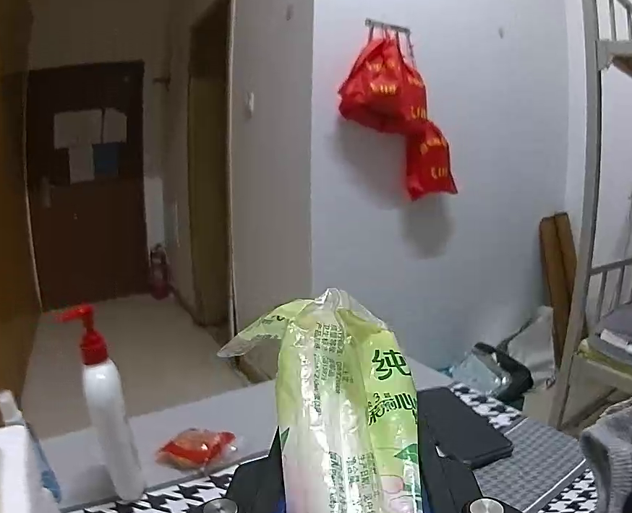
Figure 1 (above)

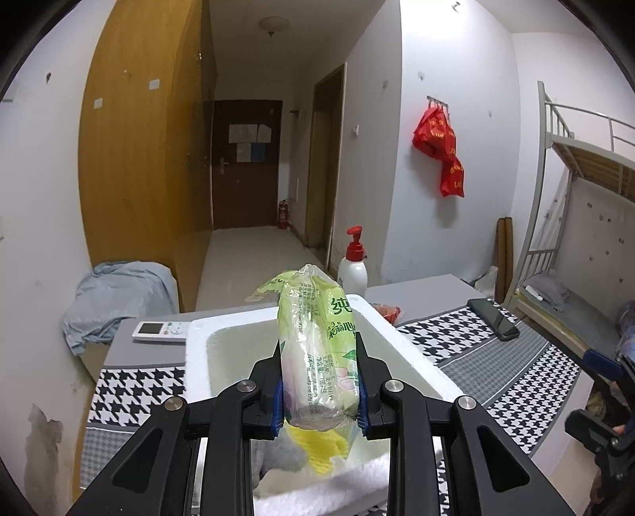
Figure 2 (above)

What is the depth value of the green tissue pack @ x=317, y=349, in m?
Approx. 0.09 meters.
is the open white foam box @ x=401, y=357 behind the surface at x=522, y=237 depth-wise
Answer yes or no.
No.
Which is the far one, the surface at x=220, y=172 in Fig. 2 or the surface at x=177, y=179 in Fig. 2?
The surface at x=220, y=172 in Fig. 2.
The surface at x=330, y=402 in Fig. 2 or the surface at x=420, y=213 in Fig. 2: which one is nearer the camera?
The surface at x=330, y=402 in Fig. 2.
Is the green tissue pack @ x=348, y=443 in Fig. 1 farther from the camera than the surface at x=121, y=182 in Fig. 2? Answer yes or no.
No.
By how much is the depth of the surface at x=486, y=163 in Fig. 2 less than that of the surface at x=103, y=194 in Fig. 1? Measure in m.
1.98 meters.
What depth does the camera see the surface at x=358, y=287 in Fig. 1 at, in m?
Approx. 1.62 meters.
